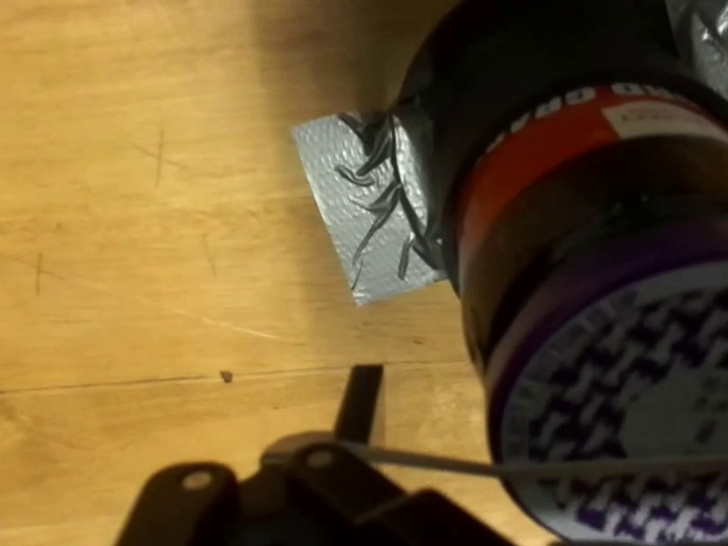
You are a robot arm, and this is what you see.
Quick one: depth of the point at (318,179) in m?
0.236 m
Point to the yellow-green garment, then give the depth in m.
This image doesn't seem to have a yellow-green garment in it.
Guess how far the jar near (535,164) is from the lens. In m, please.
0.129 m
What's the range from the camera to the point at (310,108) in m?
0.224 m
